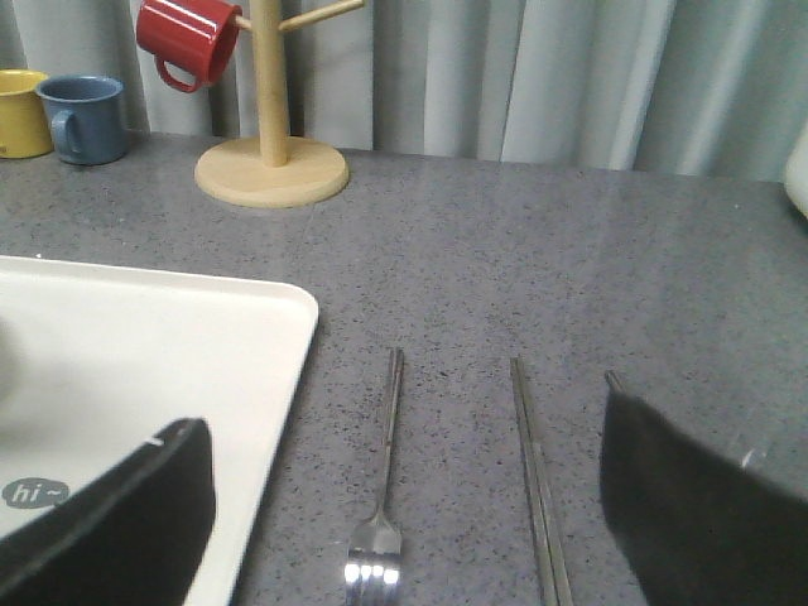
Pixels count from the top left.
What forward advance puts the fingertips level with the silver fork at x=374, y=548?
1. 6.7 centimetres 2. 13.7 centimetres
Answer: 2. 13.7 centimetres
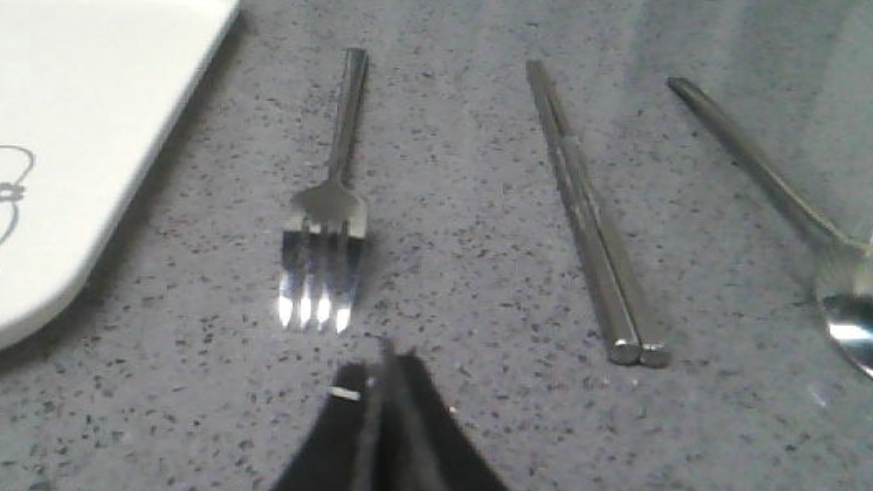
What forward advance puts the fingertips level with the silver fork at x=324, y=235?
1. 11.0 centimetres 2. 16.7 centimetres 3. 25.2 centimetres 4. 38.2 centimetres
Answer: 1. 11.0 centimetres
